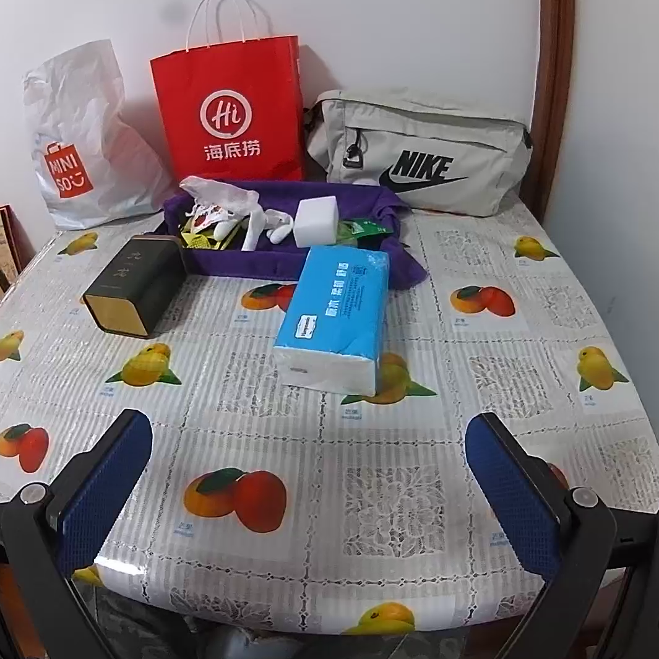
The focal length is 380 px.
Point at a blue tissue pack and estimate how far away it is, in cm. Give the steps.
Position in the image: (336, 312)
Edges: (285, 314), (384, 325)
Size in pixels = sqrt((384 - 285)**2 + (325 - 314)**2) = 100 px
Physical size ~ 9.0 cm
Distance = focal length * physical size / size in pixels = 380 * 9.0 / 100 = 34.2 cm
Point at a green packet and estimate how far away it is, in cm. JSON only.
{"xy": [364, 229], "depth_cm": 47.8}
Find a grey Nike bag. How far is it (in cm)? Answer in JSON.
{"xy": [419, 158], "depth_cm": 53.8}
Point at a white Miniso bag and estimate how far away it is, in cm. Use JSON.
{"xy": [79, 151], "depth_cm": 49.3}
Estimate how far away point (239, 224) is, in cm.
52.9
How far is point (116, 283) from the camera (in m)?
0.39
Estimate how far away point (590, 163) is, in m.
0.53
